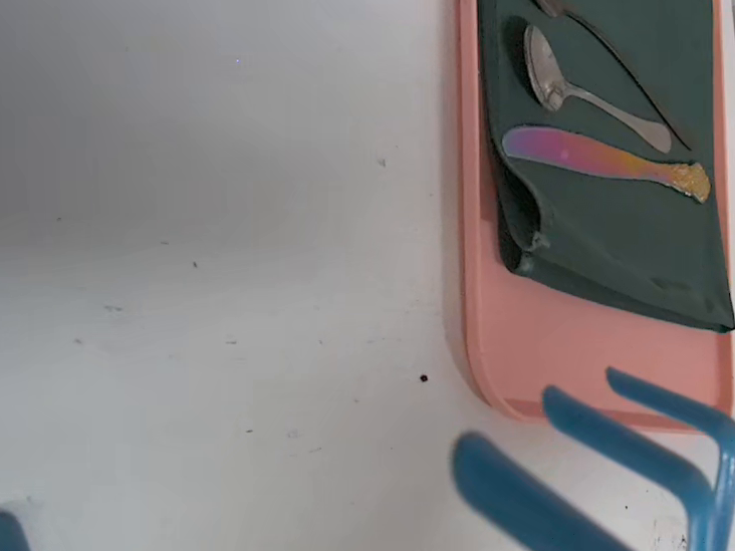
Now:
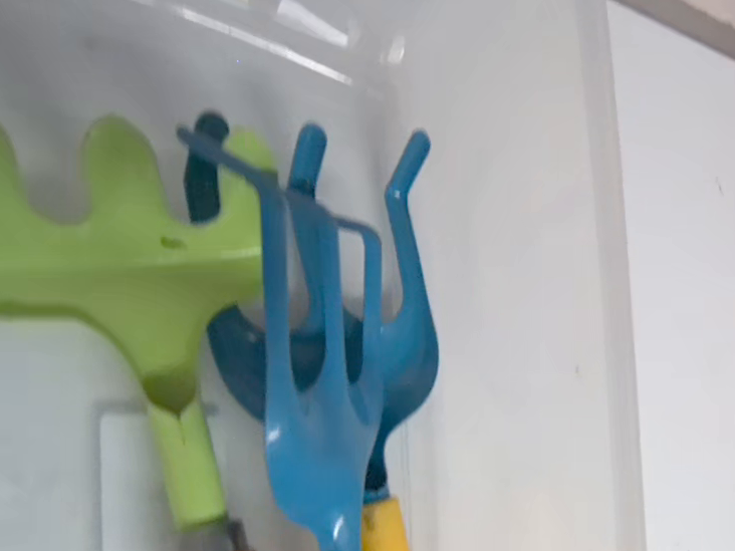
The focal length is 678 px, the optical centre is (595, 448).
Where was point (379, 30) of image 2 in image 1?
out of view
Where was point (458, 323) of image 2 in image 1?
out of view
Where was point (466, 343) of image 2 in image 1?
out of view
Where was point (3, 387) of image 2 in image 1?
out of view
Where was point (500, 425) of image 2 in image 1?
out of view
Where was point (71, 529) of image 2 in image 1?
out of view
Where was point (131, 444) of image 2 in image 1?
out of view
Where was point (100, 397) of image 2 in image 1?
out of view
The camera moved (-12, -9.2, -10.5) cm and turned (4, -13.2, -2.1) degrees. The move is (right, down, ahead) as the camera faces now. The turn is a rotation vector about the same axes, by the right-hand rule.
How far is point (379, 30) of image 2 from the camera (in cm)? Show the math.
Match in image 1: out of view, so can't triangulate
Depth ≈ 24.6 cm
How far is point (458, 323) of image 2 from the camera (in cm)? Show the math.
Match in image 1: out of view, so can't triangulate
Depth ≈ 26.0 cm
